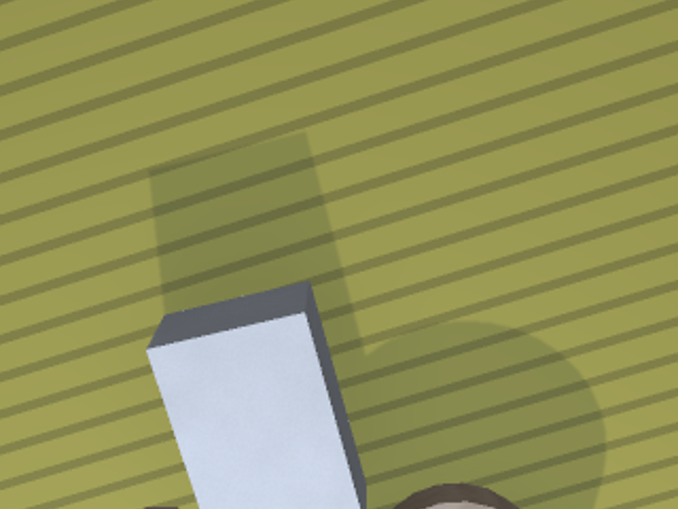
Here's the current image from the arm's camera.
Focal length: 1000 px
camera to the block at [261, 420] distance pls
11.7 in, roughly.
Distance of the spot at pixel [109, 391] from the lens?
12.9 in, roughly.
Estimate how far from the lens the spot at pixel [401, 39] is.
About 11.5 in from the camera.
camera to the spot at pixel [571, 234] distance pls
About 12.1 in.
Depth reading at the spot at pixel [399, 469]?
13.1 in from the camera.
